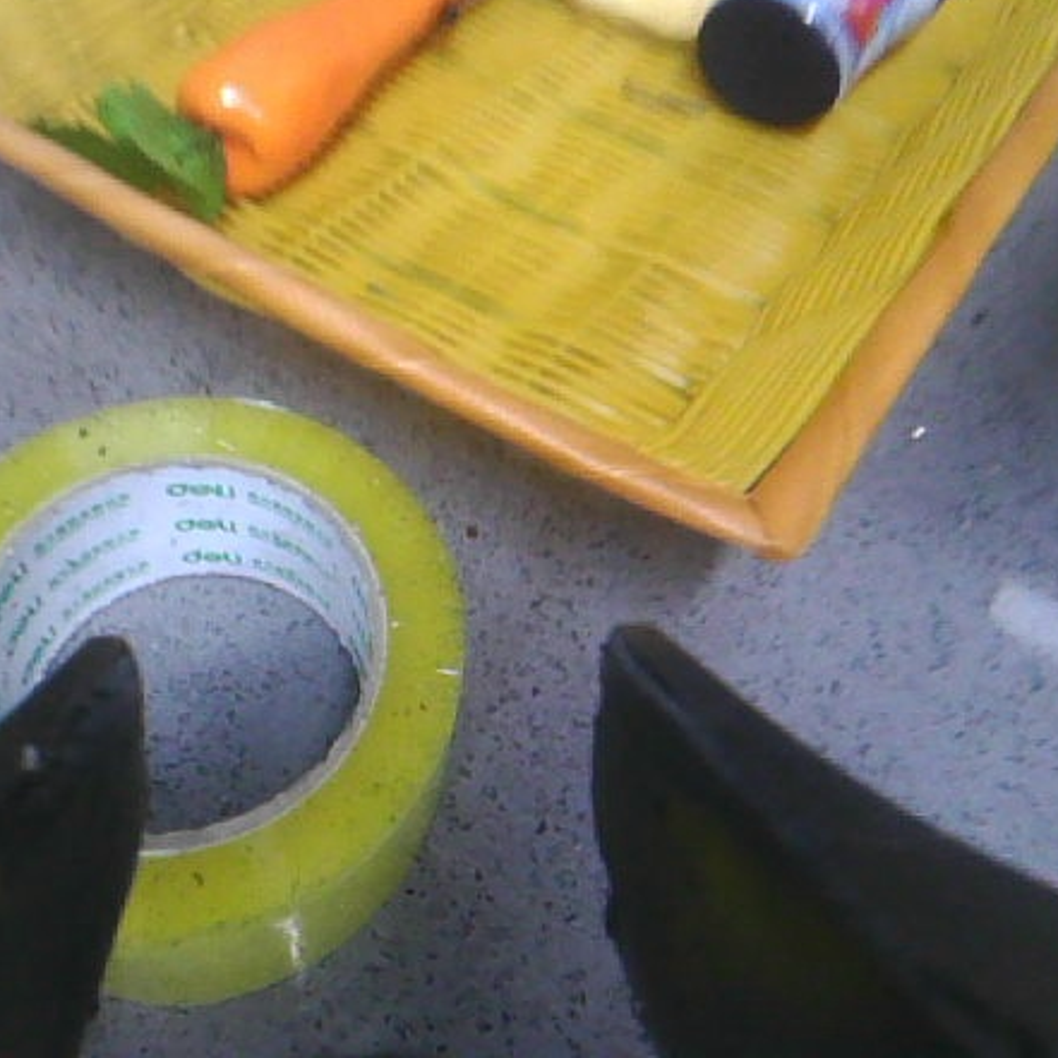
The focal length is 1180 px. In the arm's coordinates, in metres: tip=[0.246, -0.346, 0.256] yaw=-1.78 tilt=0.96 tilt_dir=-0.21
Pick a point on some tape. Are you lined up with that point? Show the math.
Tape: pixel (421, 629)
Going straight down, the gripper lands at: (325, 1016)
Offset right in the image ≈ 0.015 m
Offset up in the image ≈ 0.057 m
Image right, in the arm's axes = (cos(yaw), sin(yaw)) = (cos(-1.78), sin(-1.78)) = (-0.208, -0.978)
Image up, in the arm's axes = (-sin(yaw), cos(yaw)) = (0.978, -0.208)
Move = offset right × image right + offset up × image up = 0.015 × (-0.208, -0.978) + 0.057 × (0.978, -0.208) = (0.053, -0.027) m
New position = tip + move = (0.246, -0.346) + (0.053, -0.027) = (0.299, -0.373) m
Length of the move = √(0.053² + (-0.027)²) = 0.059 m
Lined up (within 0.02 m)? 0.059 ≥ 0.02, so no
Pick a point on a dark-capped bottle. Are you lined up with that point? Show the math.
Dark-capped bottle: pixel (828, 5)
Going straight down, the gripper lands at: (325, 1016)
Offset right in the image ≈ 0.134 m
Offset up in the image ≈ 0.255 m
Image right, in the arm's axes = (cos(yaw), sin(yaw)) = (cos(-1.78), sin(-1.78)) = (-0.208, -0.978)
Image up, in the arm's axes = (-sin(yaw), cos(yaw)) = (0.978, -0.208)
Move = offset right × image right + offset up × image up = 0.134 × (-0.208, -0.978) + 0.255 × (0.978, -0.208) = (0.222, -0.184) m
New position = tip + move = (0.246, -0.346) + (0.222, -0.184) = (0.468, -0.530) m
Length of the move = √(0.222² + (-0.184)²) = 0.288 m
Lined up (within 0.02 m)? 0.288 ≥ 0.02, so no
